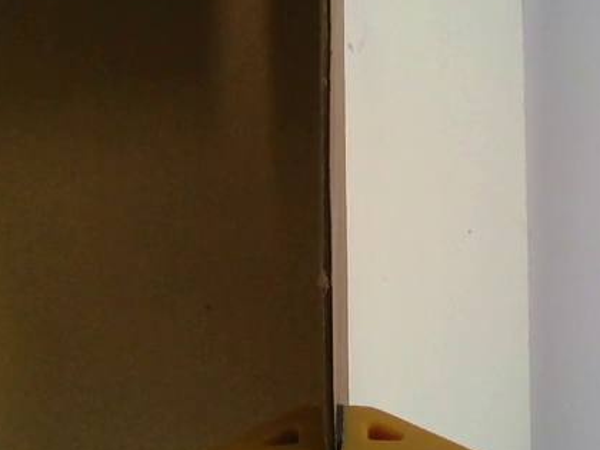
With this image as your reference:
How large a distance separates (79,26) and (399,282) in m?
0.221

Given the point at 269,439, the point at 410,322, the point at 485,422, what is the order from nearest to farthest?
the point at 269,439, the point at 410,322, the point at 485,422

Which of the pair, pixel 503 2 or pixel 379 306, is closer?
pixel 379 306

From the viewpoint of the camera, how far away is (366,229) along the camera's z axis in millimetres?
260

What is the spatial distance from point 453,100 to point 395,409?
0.177 m

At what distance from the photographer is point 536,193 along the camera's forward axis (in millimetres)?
469

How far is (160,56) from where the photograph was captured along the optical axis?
97 mm

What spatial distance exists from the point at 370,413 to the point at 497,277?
0.346 metres

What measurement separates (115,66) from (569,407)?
0.537 metres

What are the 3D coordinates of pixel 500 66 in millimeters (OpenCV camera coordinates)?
(135, -107, 368)

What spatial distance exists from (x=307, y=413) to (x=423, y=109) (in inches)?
9.12

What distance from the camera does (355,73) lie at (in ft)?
0.790

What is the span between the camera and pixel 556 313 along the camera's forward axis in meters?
0.489

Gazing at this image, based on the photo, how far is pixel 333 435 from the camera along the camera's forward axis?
78mm

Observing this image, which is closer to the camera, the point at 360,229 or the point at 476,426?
the point at 360,229

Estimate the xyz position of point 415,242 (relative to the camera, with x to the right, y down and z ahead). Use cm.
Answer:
(6.2, 0.9, 29.8)

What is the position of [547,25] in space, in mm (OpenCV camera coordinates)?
(196, -158, 428)

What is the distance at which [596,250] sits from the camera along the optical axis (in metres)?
0.453

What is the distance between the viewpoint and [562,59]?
1.407ft

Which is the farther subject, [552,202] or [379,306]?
[552,202]

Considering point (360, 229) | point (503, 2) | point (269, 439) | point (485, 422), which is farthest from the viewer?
point (485, 422)

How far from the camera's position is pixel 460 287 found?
0.354 m

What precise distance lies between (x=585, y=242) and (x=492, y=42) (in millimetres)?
205
